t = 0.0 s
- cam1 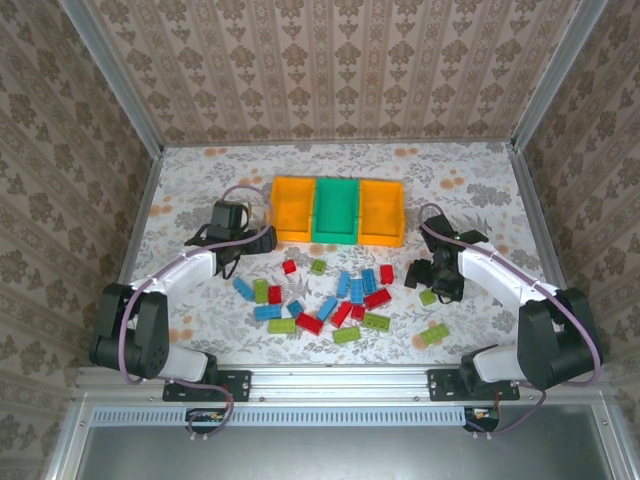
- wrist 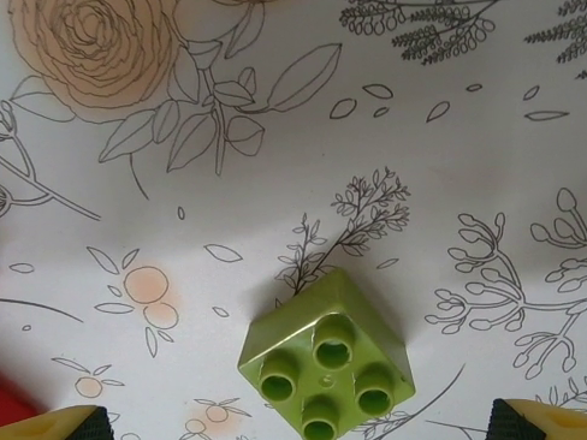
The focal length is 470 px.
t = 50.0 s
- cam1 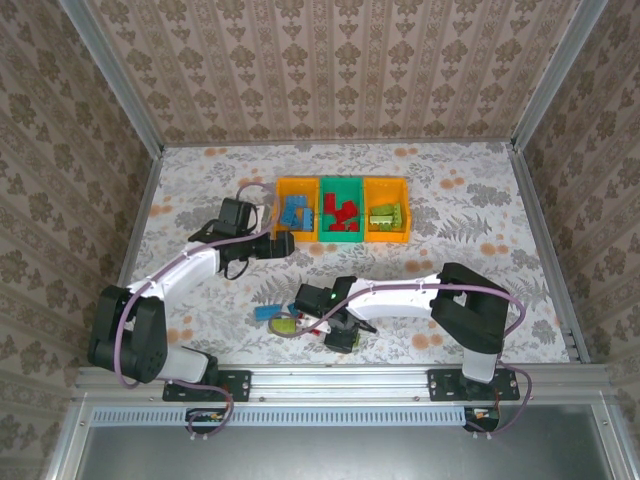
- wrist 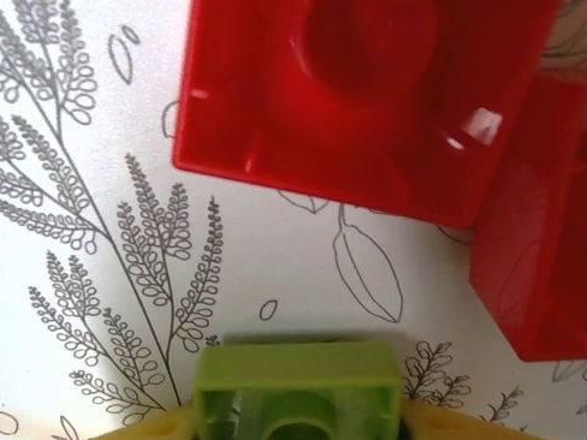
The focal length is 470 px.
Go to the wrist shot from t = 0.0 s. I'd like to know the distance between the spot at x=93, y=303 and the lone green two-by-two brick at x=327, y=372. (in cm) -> 6.9 cm
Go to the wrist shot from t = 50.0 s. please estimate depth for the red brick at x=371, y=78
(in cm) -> 4.6 cm
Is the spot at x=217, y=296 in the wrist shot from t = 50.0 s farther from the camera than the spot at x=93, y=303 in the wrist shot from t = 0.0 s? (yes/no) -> no
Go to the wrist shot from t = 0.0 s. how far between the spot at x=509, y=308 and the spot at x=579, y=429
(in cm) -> 5.1 cm
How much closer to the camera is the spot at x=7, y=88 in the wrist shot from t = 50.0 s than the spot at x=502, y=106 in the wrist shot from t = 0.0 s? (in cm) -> 4.1 cm
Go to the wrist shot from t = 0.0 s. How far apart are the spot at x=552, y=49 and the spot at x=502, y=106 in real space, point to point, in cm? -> 1.5 cm
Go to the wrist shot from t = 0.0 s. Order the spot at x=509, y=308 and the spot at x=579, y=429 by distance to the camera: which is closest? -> the spot at x=579, y=429
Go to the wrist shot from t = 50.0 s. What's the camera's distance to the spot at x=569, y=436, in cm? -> 9.2 cm
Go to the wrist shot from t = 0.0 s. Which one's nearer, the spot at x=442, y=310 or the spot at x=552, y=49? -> the spot at x=552, y=49
